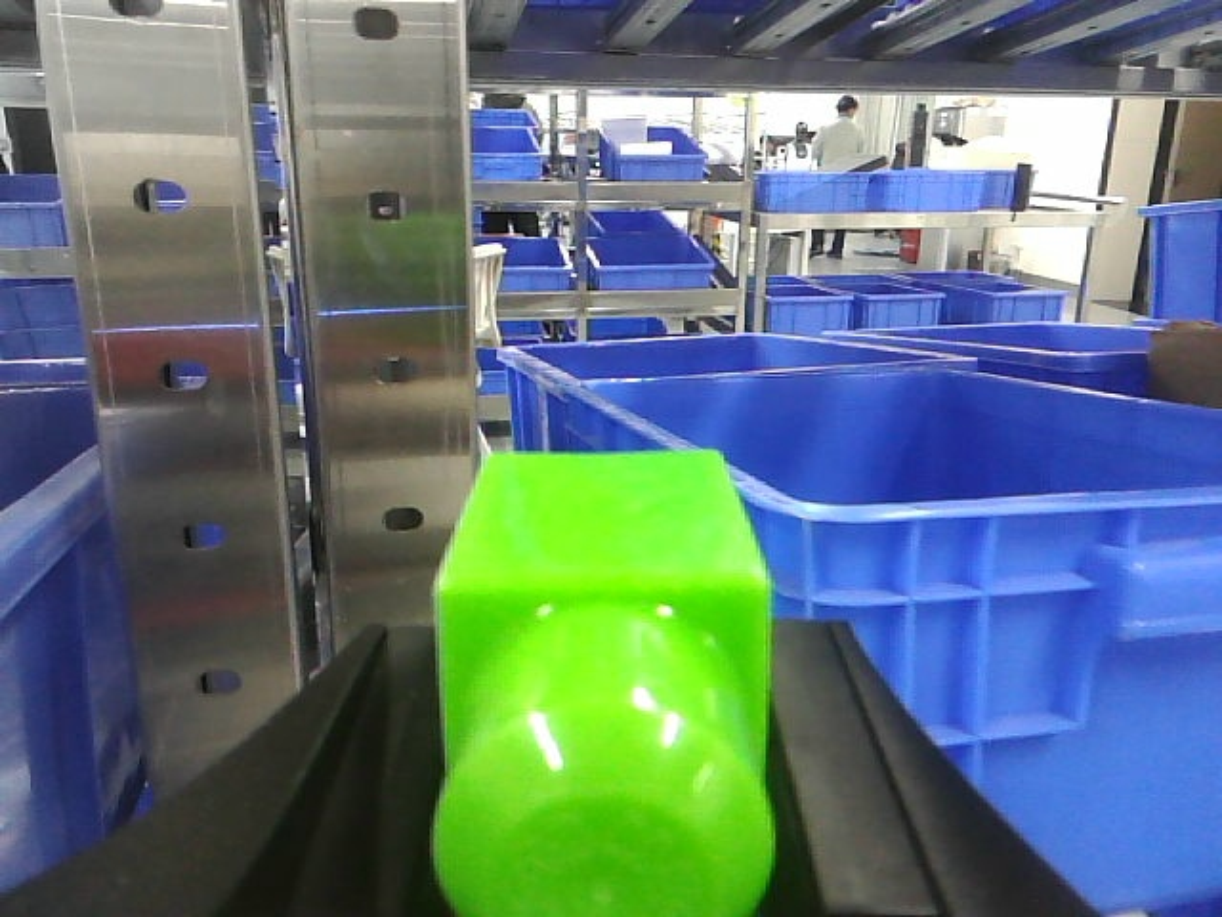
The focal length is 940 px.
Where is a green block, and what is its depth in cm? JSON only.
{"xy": [602, 553], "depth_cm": 9.0}
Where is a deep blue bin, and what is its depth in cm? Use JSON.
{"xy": [995, 574], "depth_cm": 29.1}
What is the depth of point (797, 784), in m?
0.079
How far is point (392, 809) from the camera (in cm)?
9.1
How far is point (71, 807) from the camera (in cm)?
30.8
